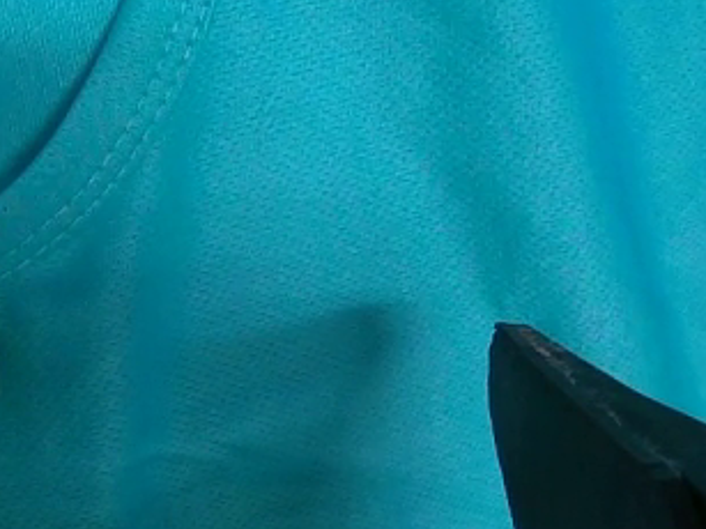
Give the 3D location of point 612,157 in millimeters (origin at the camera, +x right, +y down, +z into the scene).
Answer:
(54, -22, 192)

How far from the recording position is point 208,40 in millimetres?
149

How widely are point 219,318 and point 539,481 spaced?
0.215 feet

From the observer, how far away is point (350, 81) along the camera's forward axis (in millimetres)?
162

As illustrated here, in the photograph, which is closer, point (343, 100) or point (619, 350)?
point (343, 100)

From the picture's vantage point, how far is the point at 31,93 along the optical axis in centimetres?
13.8

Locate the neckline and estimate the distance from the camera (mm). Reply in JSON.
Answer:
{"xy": [148, 95], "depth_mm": 146}

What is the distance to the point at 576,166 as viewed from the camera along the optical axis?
0.618ft

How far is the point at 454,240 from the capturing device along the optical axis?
0.590 feet

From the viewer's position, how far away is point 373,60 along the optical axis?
0.537ft

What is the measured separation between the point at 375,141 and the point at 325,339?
0.127ft

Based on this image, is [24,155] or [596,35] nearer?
[24,155]

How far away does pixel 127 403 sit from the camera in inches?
6.25

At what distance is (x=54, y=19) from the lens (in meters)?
0.14

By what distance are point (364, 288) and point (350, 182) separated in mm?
21

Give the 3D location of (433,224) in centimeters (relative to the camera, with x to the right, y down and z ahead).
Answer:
(1.5, -0.8, 17.7)
